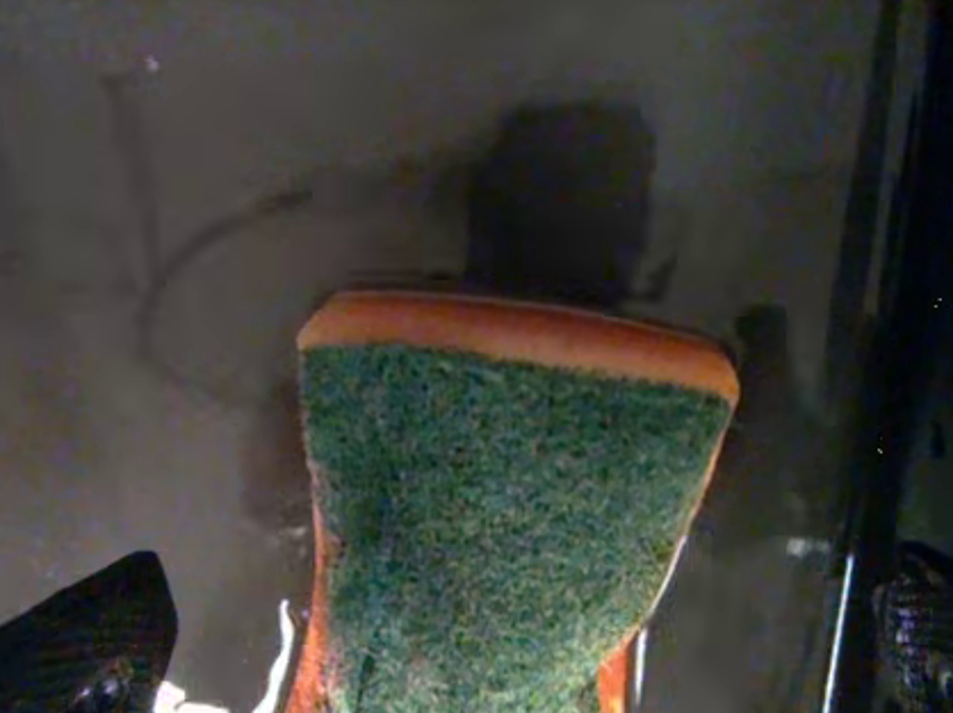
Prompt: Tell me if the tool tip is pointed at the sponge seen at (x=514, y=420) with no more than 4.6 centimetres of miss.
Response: Yes

